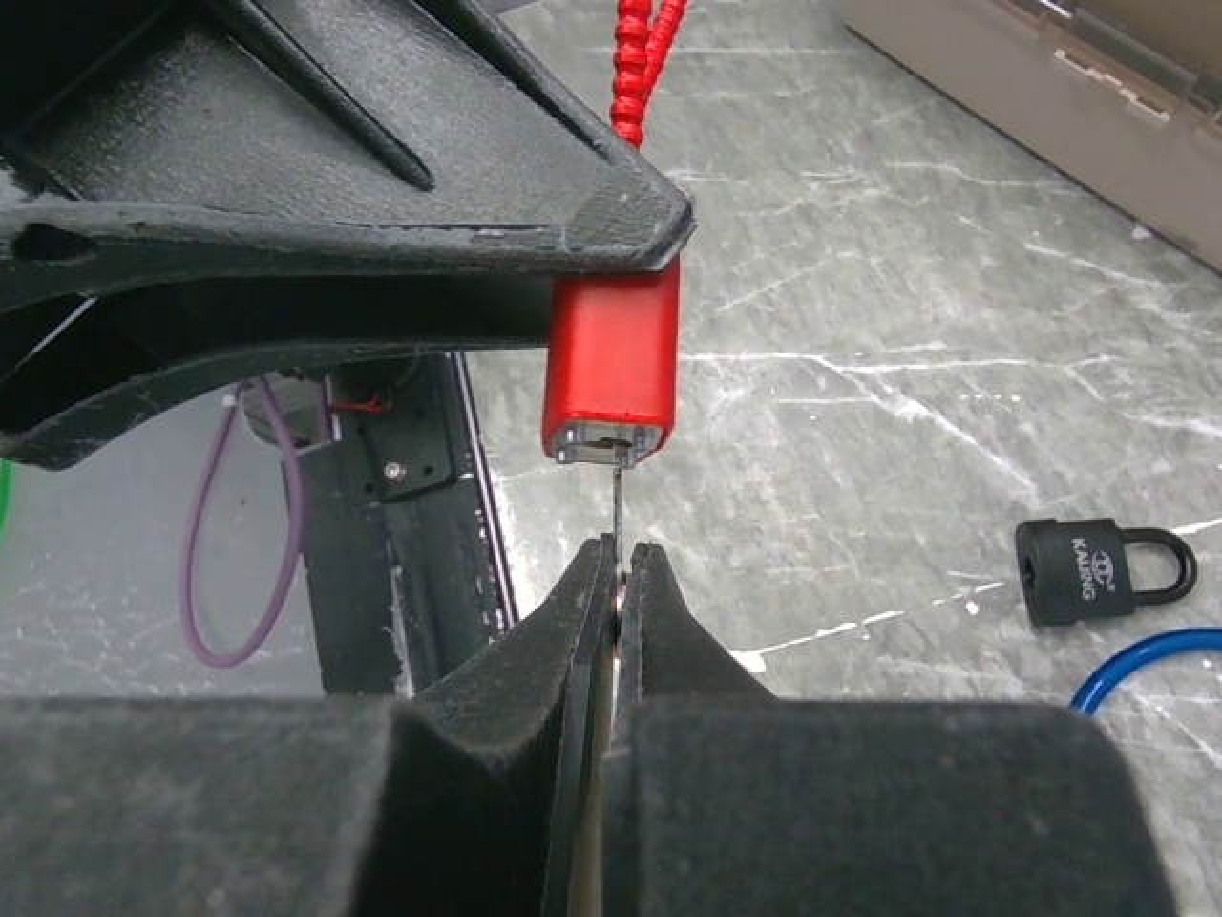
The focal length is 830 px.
<question>Could a parallel gripper set to 3 cm close around the small black padlock at (1072, 553)? Return a boolean.</question>
<answer>False</answer>
<question>Let me know the length of the small black padlock at (1072, 553).</question>
<answer>around 9.1 cm</answer>
